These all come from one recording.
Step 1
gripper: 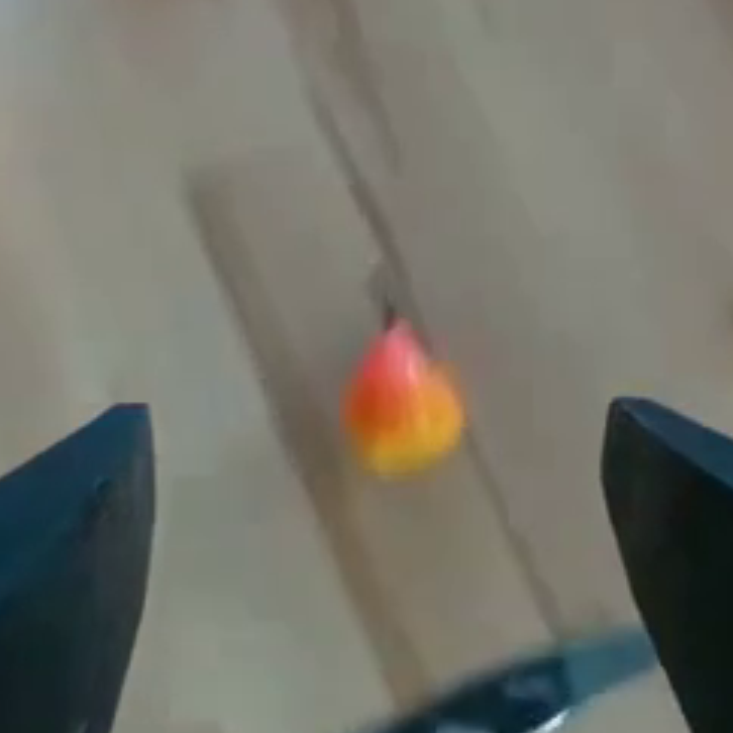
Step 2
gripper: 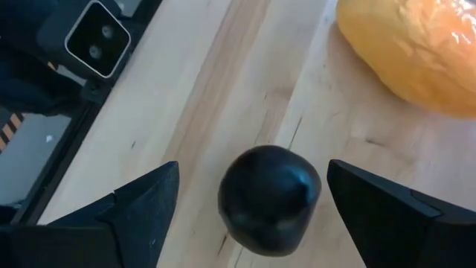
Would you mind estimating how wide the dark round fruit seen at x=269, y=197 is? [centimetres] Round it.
5 cm.
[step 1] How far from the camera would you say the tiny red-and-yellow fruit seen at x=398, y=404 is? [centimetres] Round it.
23 cm.
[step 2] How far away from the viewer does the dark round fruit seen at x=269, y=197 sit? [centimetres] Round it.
11 cm.
